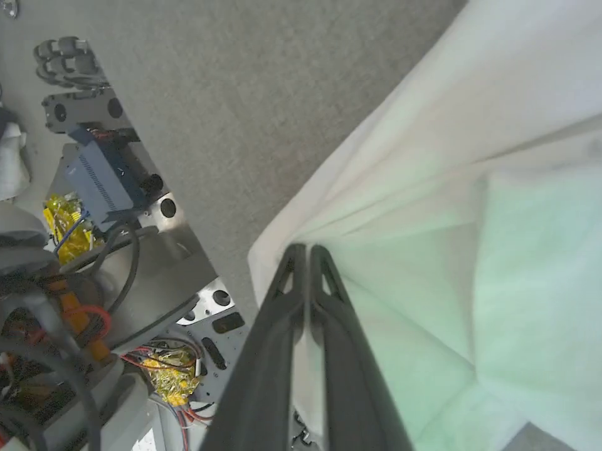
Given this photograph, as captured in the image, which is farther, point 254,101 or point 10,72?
point 10,72

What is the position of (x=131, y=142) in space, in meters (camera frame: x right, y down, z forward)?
(-0.229, -0.113, 0.412)

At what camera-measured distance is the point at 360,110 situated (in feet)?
0.476

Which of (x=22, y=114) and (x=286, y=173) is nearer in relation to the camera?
(x=286, y=173)

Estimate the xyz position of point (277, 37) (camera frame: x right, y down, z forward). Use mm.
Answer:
(-11, -91, 149)

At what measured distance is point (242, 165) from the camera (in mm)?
173

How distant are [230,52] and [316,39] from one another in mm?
46

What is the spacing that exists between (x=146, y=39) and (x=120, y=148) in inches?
11.45

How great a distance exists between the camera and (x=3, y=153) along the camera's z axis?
2.472 feet

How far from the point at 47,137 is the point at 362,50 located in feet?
3.053

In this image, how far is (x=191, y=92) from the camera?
17.1cm

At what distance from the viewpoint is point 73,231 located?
489 millimetres

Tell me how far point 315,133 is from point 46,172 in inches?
37.08

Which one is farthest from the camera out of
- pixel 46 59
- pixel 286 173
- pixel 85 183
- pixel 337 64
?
pixel 85 183

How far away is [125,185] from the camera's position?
0.406 metres

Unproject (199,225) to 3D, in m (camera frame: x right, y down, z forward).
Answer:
(-0.063, 0.000, 0.193)

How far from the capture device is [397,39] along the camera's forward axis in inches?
5.16

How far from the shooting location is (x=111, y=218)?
0.417 meters

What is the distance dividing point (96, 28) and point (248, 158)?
0.125m

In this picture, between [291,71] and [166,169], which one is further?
[166,169]

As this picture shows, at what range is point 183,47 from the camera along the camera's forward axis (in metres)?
0.165

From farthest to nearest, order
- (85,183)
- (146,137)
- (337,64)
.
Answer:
1. (85,183)
2. (146,137)
3. (337,64)
